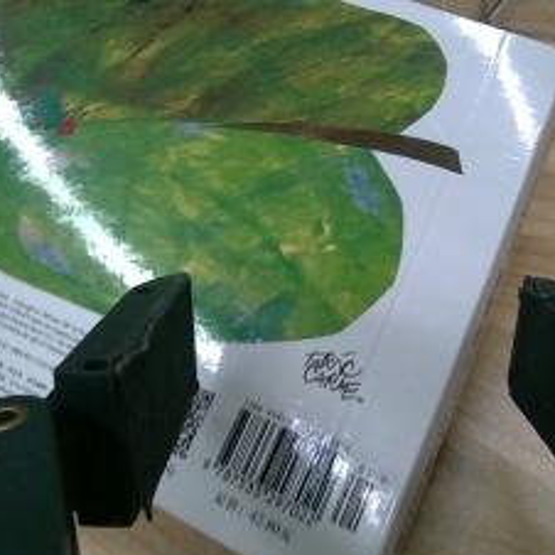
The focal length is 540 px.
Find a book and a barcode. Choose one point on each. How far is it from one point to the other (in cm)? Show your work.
Book: at (281, 148), depth ≈ 12.2 cm
Barcode: at (288, 462), depth ≈ 10.2 cm
Difference in the image plane ≈ 6.5 cm
Depth difference = 12.2 - 10.2 = 2.0 cm
Distance = √(difference in the image plane² + depth difference²) = √(6.5² + 2.0²) = 6.8 cm
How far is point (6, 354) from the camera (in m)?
0.11
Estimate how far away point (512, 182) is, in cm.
11.3
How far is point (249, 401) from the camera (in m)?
0.11
